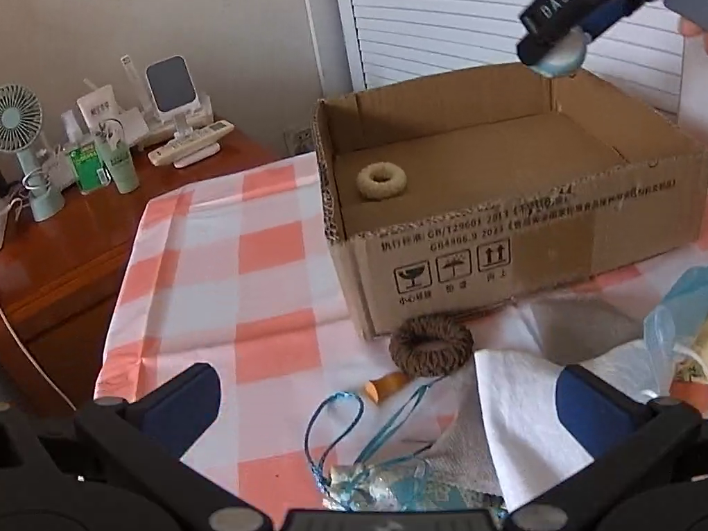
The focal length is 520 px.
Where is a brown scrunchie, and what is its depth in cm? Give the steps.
Location: (431, 346)
Opposite edges: (388, 348), (473, 344)
Size in the image = √((473 - 388)² + (348 - 344)²) = 85 px
Physical size ≈ 4.9 cm
Depth = focal length · physical size / size in the image = 520 · 4.9 / 85 = 30.0 cm
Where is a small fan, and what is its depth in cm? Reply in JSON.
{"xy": [12, 127], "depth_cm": 59.9}
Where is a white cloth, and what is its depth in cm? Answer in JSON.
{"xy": [522, 418], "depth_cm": 21.5}
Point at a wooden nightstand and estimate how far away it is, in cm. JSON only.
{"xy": [68, 245], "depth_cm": 58.6}
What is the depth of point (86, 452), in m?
0.079
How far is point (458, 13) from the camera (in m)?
0.757
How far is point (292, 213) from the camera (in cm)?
45.3
